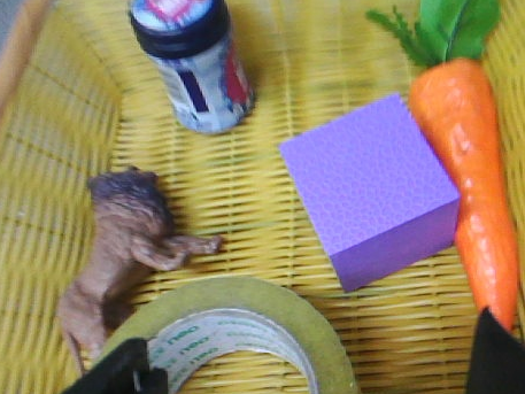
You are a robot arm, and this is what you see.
check: width of the purple block seen at 378,193 < 1.1 inches? Return a boolean.
false
Give an estimate of the distance between the purple block seen at 378,193 and the yellow basket seen at 77,107.
about 7.4 inches
Which of the two, the yellow basket seen at 77,107 or the tape seen at 205,319, is further from the camera?
the yellow basket
For the orange carrot seen at 449,100 and the purple block seen at 378,193, which is farther from the camera?
the orange carrot
